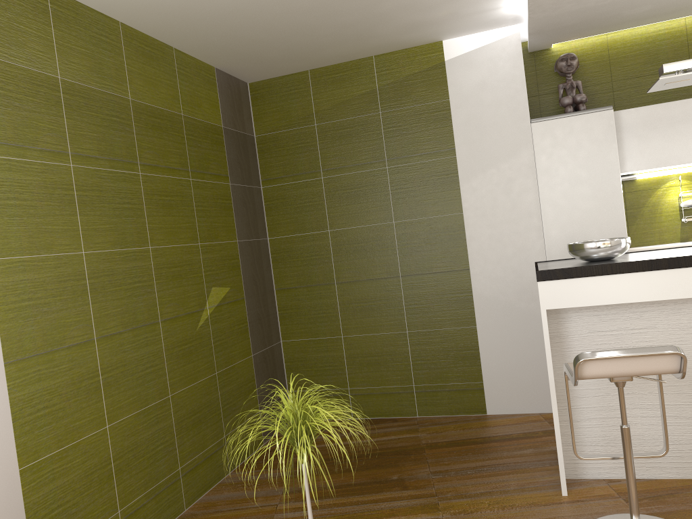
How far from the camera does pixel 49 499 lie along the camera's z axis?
8.18ft

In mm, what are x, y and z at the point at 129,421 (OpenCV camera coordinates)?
(-1090, 815, 3016)

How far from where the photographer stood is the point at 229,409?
3.96 meters

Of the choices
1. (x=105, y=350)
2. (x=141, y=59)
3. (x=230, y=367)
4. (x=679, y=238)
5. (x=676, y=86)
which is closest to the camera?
(x=105, y=350)

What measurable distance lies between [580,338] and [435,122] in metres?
1.98

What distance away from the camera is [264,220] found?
4.81 m

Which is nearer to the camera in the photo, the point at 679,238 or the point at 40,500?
the point at 40,500

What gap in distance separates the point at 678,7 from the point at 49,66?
12.7 feet

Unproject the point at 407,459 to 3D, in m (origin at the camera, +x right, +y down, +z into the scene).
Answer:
(0.38, 1.25, 3.73)

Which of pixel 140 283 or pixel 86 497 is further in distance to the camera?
pixel 140 283

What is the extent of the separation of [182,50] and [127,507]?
8.97 ft

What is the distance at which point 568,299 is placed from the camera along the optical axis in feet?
9.60

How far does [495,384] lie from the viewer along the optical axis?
439cm

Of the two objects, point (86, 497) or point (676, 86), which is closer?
point (86, 497)

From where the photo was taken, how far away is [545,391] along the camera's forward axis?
4.29 m

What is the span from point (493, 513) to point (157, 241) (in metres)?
2.29

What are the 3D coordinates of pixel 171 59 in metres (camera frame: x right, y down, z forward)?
(-1.10, -1.25, 3.76)

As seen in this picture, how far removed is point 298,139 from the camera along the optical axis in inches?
185

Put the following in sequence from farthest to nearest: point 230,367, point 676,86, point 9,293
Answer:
1. point 230,367
2. point 676,86
3. point 9,293

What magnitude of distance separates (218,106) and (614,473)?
340cm

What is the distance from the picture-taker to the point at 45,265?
2610mm

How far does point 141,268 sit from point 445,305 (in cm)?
222

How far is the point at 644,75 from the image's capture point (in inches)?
173
